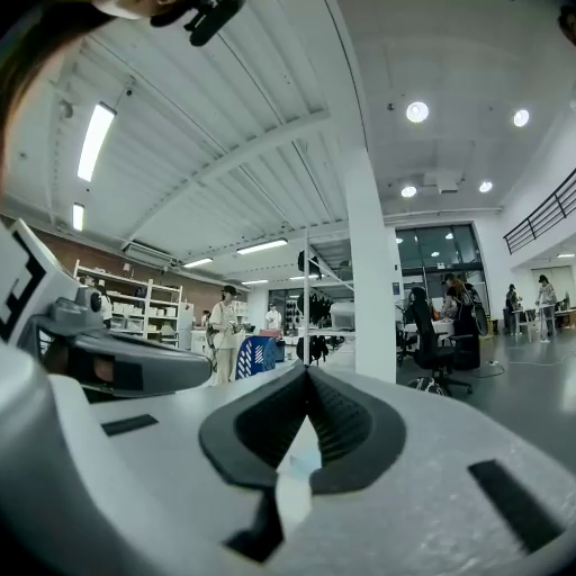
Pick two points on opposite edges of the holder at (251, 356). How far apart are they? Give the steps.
Actual size ~ 12.5 cm
Edge pixels: (237, 357), (276, 357)
Apparent size = 276 - 237 = 39 px
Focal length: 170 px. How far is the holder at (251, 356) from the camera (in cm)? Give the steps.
Distance = focal length * actual size / apparent size = 170 * 12.5 / 39 = 54.5 cm
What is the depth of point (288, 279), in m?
5.699
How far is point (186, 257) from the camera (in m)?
4.495
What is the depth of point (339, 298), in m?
2.305
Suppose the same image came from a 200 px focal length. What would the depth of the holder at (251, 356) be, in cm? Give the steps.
Distance = focal length * actual size / apparent size = 200 * 12.5 / 39 = 64.1 cm
